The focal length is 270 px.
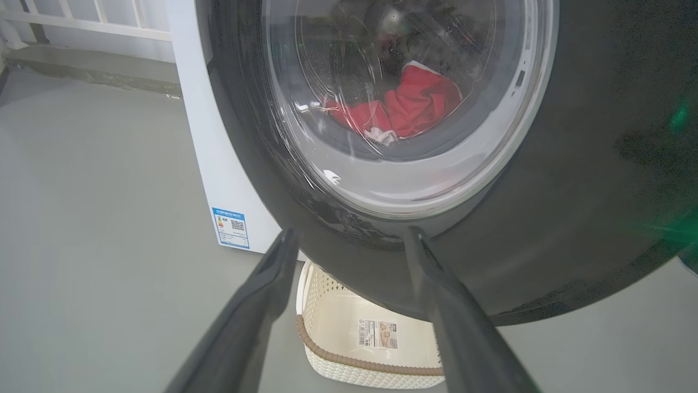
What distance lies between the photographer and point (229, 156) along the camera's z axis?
0.45m

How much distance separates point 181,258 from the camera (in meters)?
0.55

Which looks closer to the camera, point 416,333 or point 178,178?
point 416,333

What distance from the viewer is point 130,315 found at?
44.3cm

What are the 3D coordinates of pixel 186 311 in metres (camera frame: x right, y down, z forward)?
(-0.289, 0.204, 0.467)

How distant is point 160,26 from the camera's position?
1.00 metres

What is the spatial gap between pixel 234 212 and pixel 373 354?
0.37 metres

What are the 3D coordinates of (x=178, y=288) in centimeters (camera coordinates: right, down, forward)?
(-32.1, 17.3, 49.6)

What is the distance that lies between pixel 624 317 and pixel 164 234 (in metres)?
1.16

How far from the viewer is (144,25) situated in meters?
0.99

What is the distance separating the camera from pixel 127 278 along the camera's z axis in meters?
0.49

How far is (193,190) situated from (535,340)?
2.903 feet

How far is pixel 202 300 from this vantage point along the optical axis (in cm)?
48.8

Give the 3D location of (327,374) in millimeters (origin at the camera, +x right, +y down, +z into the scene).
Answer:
(-36, 292, 426)

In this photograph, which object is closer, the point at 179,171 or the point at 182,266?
the point at 182,266

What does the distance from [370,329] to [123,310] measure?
1.443 feet

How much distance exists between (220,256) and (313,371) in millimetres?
300

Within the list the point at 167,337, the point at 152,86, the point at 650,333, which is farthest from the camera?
the point at 152,86

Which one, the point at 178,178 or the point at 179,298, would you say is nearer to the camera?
the point at 179,298

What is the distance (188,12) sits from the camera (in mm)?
329

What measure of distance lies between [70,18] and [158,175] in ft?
2.80

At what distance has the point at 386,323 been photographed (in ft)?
1.72

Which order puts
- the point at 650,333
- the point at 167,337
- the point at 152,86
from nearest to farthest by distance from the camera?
the point at 167,337 < the point at 650,333 < the point at 152,86
